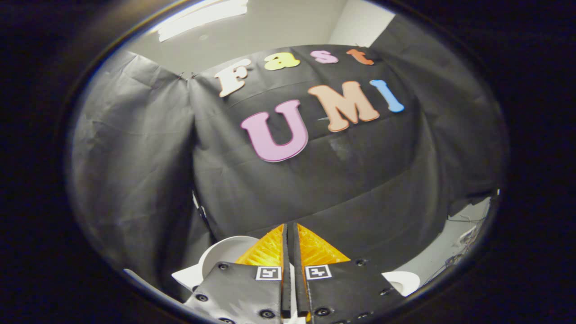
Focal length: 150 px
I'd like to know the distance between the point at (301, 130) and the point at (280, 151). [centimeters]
Estimated: 14.4 centimeters.
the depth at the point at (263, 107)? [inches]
Somewhere near 26.7 inches.
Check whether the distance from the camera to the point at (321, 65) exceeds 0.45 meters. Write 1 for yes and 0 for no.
1
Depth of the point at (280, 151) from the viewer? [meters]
It's about 0.646 meters away.
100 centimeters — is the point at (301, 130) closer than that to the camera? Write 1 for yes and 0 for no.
1
